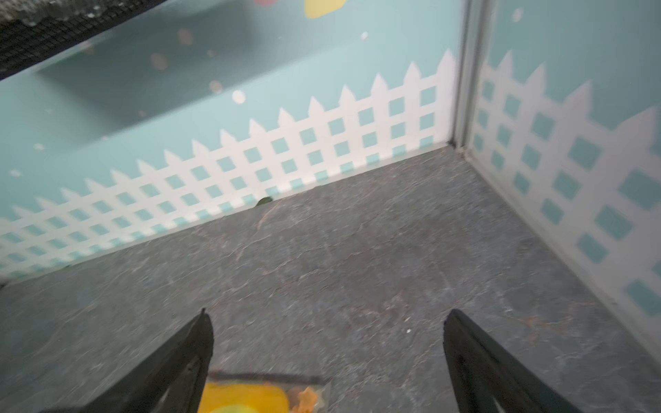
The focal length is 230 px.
Checking: how far is pixel (195, 58) from my camera right now?
[1] 0.228 m
[2] 0.372 m
=> 2
Checking: how far is pixel (475, 97) from my camera right now?
[1] 2.094 m
[2] 0.708 m
[3] 0.412 m
[4] 1.218 m
=> 3
Checking: how far is pixel (418, 181) from my camera right now?
[1] 0.202 m
[2] 0.435 m
[3] 0.093 m
=> 2
Checking: how far is pixel (207, 218) from my camera right now?
[1] 0.580 m
[2] 1.889 m
[3] 0.321 m
[4] 1.047 m
=> 1
Checking: how far is pixel (167, 398) from my camera right now?
[1] 0.075 m
[2] 0.053 m
[3] 0.108 m
=> 1
Checking: how far is pixel (76, 200) from my camera right now?
[1] 0.858 m
[2] 0.502 m
[3] 0.172 m
[4] 0.293 m
=> 2
How far apart are pixel (195, 58) and pixel (317, 51) in real space, point to point?
[1] 0.285 m
[2] 0.197 m
=> 2
